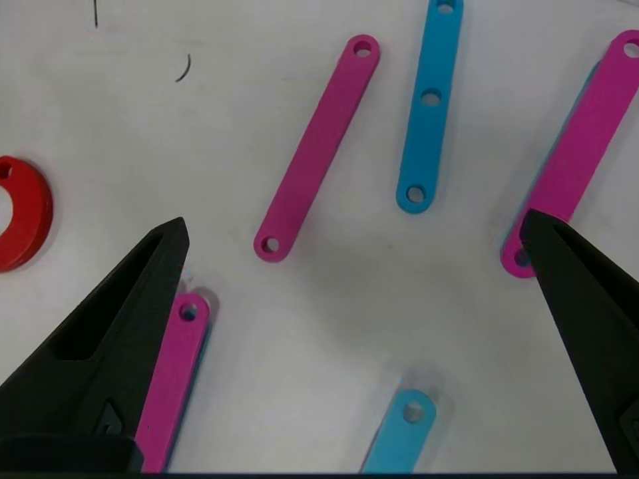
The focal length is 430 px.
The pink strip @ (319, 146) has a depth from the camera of 22.0 centimeters.
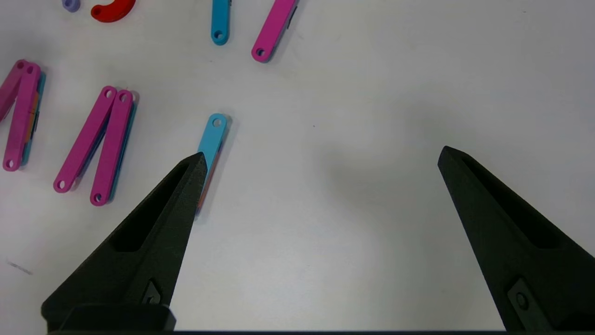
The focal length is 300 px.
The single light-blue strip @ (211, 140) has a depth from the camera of 30.8 centimeters.
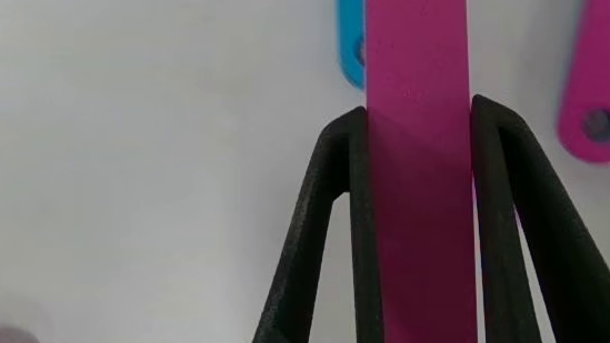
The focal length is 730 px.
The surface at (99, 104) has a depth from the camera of 19.5 centimeters.
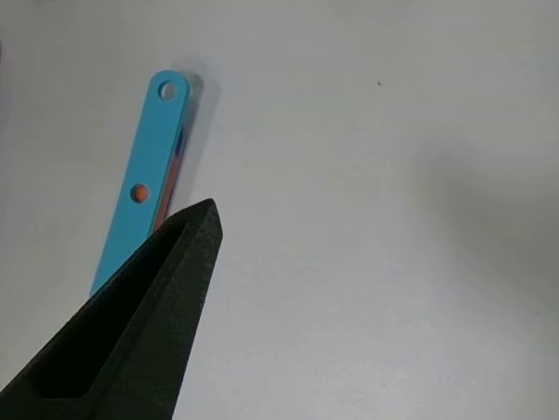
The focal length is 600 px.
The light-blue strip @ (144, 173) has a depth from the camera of 30.1 centimeters.
